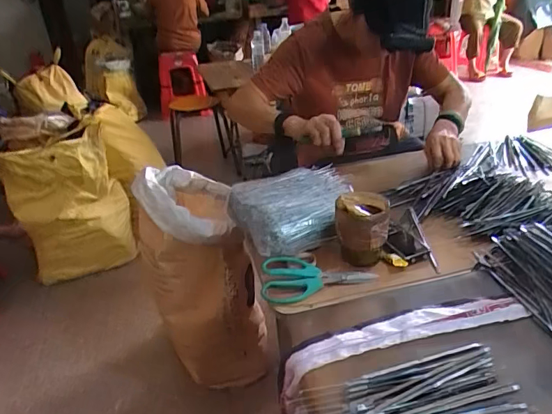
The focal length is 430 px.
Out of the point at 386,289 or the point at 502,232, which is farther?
the point at 502,232

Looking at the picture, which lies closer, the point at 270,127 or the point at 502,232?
the point at 502,232

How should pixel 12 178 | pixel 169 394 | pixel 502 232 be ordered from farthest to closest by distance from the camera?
pixel 12 178, pixel 169 394, pixel 502 232

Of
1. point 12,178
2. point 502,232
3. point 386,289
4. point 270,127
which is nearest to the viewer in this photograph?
point 386,289

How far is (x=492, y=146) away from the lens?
1151mm

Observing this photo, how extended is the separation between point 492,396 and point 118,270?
1505 mm

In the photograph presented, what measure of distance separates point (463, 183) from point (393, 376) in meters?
0.542

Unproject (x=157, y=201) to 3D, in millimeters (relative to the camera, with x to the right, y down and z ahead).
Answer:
(-296, -15, 1092)

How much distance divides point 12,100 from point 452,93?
2290 mm

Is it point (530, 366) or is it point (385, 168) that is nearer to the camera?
point (530, 366)

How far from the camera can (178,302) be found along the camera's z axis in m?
1.178

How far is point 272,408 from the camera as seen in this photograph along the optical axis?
1194 mm

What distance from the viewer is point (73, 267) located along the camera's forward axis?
1.708 meters

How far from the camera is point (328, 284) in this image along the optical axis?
693 millimetres

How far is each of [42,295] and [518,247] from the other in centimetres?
166.8

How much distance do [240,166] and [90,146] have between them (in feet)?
3.553

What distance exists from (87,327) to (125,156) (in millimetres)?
668

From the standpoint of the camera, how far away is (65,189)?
1.609 m

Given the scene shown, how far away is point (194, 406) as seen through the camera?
125.2cm

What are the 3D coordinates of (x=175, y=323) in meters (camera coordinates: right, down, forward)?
(-0.278, 0.325, 1.216)

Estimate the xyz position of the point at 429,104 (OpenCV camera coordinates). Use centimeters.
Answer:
(94.2, -63.0, 261.2)

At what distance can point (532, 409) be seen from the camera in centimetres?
46.6

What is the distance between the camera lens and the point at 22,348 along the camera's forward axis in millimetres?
1573
